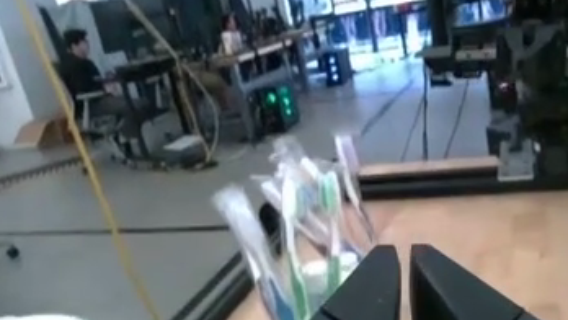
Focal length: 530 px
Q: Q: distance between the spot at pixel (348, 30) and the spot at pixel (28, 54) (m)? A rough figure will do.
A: roughly 3.30 m
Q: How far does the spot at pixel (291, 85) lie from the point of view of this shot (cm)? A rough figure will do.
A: Around 525 cm.
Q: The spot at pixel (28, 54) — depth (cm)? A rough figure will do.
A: Maybe 580 cm.
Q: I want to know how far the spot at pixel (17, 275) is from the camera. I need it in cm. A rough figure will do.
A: It's 319 cm away.
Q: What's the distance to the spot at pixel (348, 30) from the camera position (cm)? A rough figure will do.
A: Roughly 523 cm.
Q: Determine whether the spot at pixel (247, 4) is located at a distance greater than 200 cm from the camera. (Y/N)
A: Y
